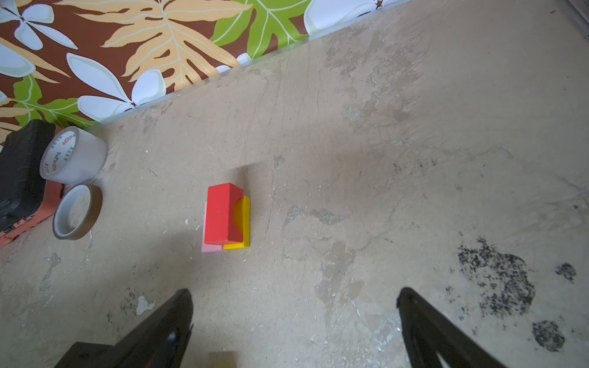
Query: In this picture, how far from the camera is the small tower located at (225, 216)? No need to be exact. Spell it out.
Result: twenty-two centimetres
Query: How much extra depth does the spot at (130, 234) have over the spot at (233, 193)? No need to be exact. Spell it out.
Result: eight centimetres
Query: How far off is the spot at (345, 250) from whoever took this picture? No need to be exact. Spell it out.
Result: twenty-two centimetres
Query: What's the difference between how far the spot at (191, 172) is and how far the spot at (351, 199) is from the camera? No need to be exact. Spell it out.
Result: eight centimetres
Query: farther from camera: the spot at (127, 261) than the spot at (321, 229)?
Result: yes
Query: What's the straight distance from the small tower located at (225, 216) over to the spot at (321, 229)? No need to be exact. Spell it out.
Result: eleven centimetres
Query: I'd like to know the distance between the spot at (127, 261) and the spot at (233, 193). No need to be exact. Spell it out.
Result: twenty-one centimetres
